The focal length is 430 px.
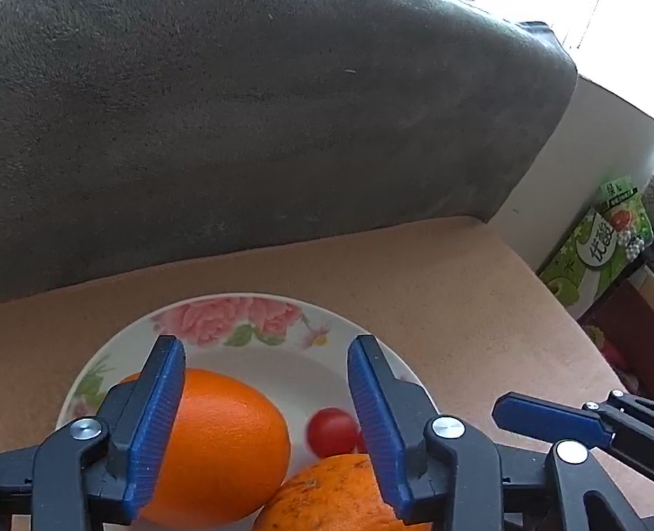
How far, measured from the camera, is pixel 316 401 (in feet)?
0.706

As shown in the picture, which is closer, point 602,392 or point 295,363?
point 295,363

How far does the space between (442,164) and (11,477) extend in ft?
1.020

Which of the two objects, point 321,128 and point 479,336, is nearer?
point 321,128

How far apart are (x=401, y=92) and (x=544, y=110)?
178 mm

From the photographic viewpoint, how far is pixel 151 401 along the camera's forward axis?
88 mm

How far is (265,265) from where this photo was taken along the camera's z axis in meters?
0.268

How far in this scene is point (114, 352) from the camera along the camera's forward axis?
0.567 feet

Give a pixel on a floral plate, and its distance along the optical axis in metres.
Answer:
(219, 323), 0.211 metres

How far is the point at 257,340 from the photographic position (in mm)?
218

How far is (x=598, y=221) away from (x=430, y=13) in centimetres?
58.6

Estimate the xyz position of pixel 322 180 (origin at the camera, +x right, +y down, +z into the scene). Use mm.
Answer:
(-2, -50, 252)

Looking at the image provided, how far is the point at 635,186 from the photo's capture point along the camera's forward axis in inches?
23.04

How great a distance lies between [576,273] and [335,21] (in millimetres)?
674

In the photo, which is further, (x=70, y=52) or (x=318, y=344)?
(x=318, y=344)

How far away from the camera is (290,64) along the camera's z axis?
17.5 cm

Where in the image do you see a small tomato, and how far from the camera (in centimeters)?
[332,432], 19.4 centimeters

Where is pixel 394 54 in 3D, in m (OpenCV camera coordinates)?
(0.038, -0.109, 0.204)

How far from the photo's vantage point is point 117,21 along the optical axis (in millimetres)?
118

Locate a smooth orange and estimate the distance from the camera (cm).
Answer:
(223, 446), 13.3 cm

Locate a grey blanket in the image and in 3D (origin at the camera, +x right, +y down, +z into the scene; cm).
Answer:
(135,106), at (-7.2, -6.1, 14.6)
